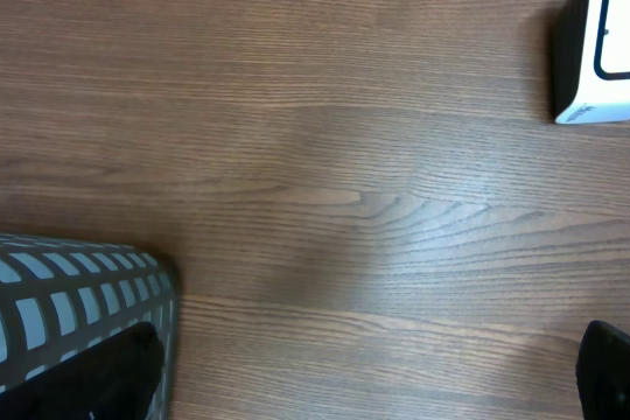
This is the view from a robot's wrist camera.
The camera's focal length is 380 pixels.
The gripper must shift which way to line up with the grey basket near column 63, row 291, left or right? Use a full sentence.
With respect to the fingers, the grey basket is located on the left.
Work out where to send the fingers, relative to themselves, to reach the white barcode scanner. (Unit: inches) Use a full sentence.
Seen from the gripper's frame, the fingertips reach the white barcode scanner by moving 8.9 inches right, 2.5 inches up and 10.7 inches forward.
